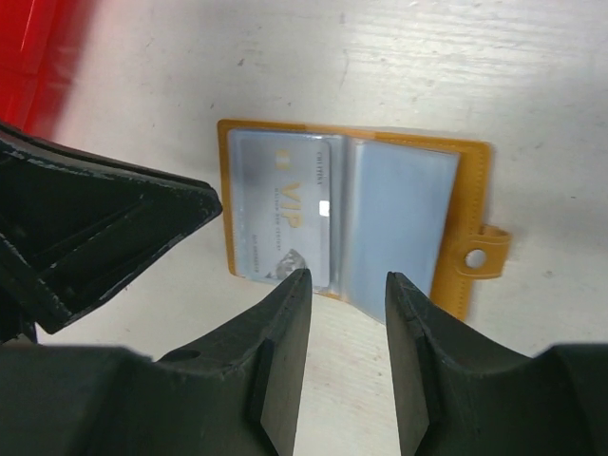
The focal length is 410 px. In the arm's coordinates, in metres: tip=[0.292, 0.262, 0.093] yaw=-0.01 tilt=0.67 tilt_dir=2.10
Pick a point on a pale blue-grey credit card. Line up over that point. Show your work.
Pale blue-grey credit card: at (284, 204)
Where the gripper would land: (404, 219)
Error right in the picture ~ -0.074 m
Error up in the picture ~ 0.000 m
Picture right, in the arm's axes = (cos(yaw), sin(yaw)) = (cos(-0.01), sin(-0.01)) = (1.000, -0.010)
Picture up, in the arm's axes = (-sin(yaw), cos(yaw)) = (0.010, 1.000)
Move = error right * picture right + error up * picture up = -0.074 * (1.000, -0.010) + 0.000 * (0.010, 1.000) = (-0.074, 0.001) m
Goal = tip + move = (0.292, 0.262) + (-0.074, 0.001) = (0.218, 0.263) m
Distance to move = sqrt((-0.074)**2 + 0.001**2) = 0.074 m
Already lined up (within 0.02 m)? 0.074 >= 0.02, so no
